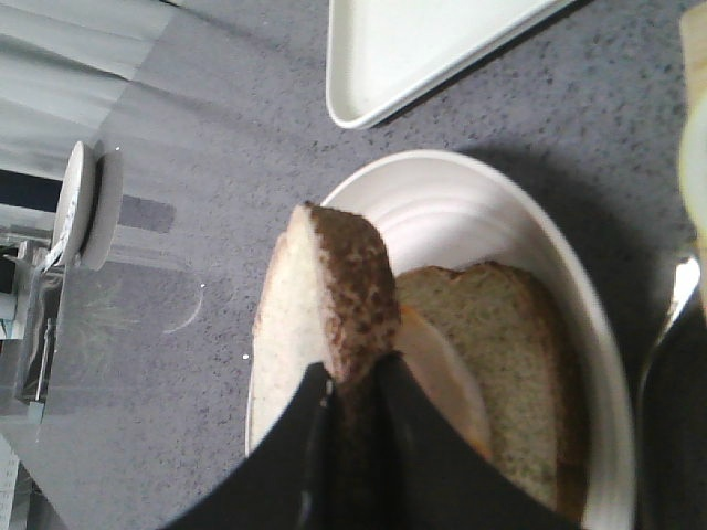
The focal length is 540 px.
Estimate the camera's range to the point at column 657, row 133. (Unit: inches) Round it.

6 in

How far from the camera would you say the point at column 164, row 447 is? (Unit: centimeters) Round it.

42 cm

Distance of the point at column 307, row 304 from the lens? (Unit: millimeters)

124 mm

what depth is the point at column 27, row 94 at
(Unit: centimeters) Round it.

90 cm

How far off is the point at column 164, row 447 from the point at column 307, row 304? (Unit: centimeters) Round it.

35 cm

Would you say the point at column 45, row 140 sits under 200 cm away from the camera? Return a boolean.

True

